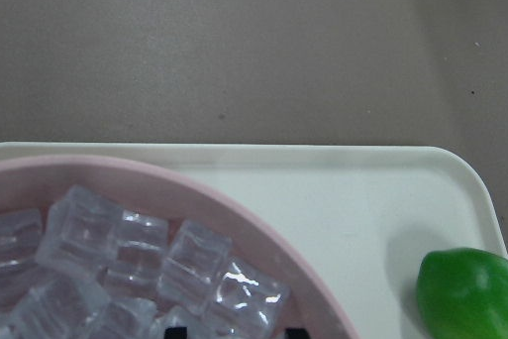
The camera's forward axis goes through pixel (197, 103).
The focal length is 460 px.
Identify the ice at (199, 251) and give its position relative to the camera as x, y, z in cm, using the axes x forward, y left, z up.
(16.4, -0.1, -5.3)

